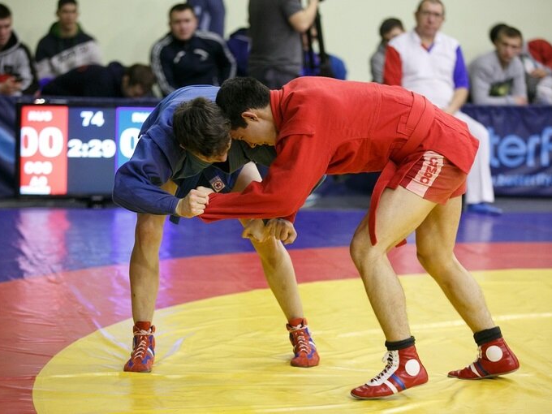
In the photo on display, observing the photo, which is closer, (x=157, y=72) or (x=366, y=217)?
(x=366, y=217)

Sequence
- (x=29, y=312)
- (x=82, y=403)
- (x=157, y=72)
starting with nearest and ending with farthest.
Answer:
1. (x=82, y=403)
2. (x=29, y=312)
3. (x=157, y=72)

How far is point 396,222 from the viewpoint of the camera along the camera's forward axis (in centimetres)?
602

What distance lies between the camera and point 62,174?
572 inches

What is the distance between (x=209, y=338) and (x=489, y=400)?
5.96ft

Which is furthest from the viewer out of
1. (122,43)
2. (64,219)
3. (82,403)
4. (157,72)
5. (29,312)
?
(122,43)

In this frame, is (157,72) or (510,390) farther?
(157,72)

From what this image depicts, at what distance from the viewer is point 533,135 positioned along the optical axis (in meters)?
17.0

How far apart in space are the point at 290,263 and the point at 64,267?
10.1 feet

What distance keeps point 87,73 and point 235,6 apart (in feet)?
14.8

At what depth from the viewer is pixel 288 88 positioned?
600 cm

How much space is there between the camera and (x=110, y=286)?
29.8 feet

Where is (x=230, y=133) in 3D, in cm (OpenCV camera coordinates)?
(-15, -25, 605)

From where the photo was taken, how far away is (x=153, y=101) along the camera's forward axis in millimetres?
14965

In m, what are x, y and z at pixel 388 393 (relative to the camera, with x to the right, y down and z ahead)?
(0.37, 0.61, 5.92)

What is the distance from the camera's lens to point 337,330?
7.67 metres

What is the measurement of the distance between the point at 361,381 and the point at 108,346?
49.1 inches

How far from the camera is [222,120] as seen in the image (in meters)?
5.94

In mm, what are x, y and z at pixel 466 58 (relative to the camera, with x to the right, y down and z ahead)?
(2205, -1716, 20884)

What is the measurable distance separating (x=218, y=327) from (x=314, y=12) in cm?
670

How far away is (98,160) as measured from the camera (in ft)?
47.8

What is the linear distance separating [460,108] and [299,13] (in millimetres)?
3226

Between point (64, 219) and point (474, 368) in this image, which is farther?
point (64, 219)
